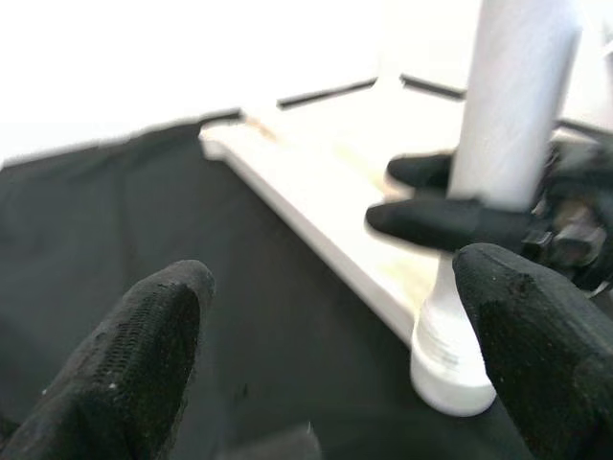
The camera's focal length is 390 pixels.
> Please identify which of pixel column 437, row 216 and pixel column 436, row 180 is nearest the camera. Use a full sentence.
Of pixel column 437, row 216 and pixel column 436, row 180, the lower depth value goes to pixel column 437, row 216.
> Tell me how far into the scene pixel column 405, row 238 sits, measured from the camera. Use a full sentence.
The estimated depth of pixel column 405, row 238 from the camera is 17cm.
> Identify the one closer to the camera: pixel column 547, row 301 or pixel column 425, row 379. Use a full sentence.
Out of pixel column 547, row 301 and pixel column 425, row 379, closest to the camera is pixel column 547, row 301.
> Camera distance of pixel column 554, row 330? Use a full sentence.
In this image, the depth of pixel column 554, row 330 is roughly 7cm.
